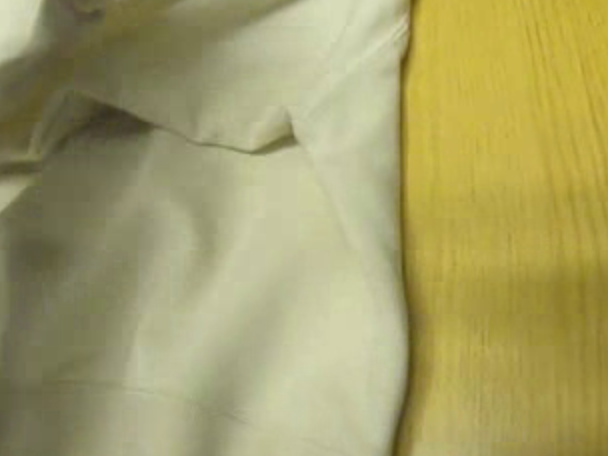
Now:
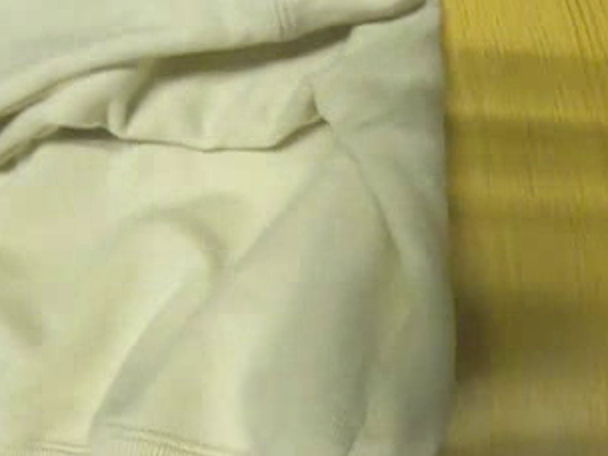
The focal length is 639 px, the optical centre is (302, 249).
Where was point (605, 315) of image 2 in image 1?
[532, 297]
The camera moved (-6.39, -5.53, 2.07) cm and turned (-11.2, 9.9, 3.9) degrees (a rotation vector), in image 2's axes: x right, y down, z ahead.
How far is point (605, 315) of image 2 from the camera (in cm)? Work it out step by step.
Match in image 1: (532, 297)
Lens distortion: too large to triangulate
Estimated depth: about 20.9 cm
